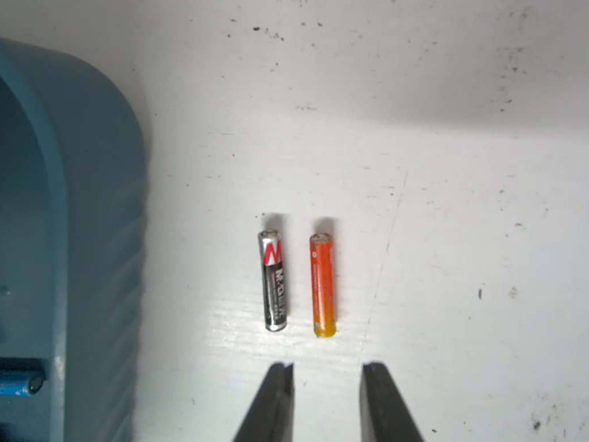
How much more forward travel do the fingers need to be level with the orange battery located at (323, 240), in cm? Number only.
7.2
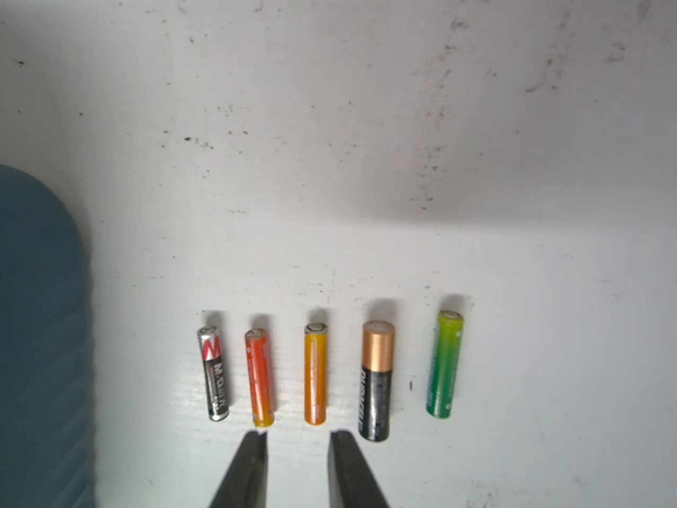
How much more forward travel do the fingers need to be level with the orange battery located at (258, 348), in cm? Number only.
6.2
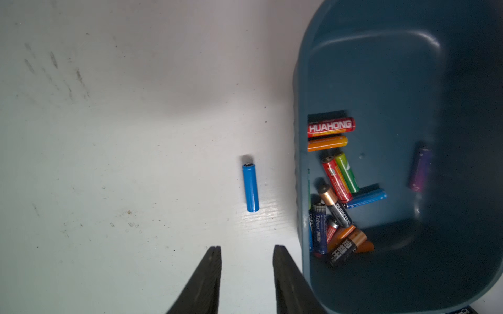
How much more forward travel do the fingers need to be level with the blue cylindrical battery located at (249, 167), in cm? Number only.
9.0
